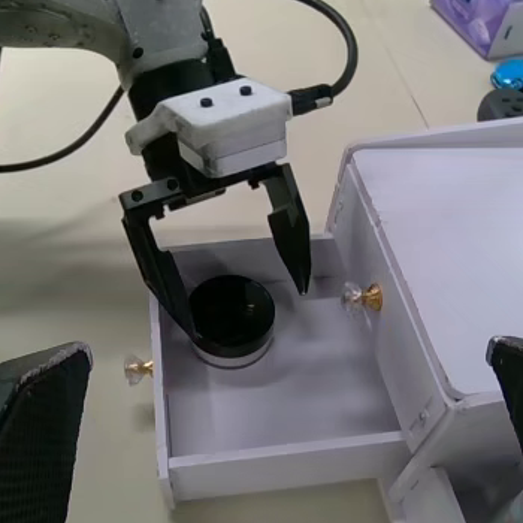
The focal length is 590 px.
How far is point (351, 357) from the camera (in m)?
0.357
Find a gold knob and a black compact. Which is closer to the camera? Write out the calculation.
Gold knob: pixel (356, 299), depth ≈ 28.8 cm
Black compact: pixel (230, 307), depth ≈ 34.3 cm
Depths: 28.8 < 34.3
Closer to the camera: gold knob
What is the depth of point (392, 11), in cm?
65.7
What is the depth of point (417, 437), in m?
0.262
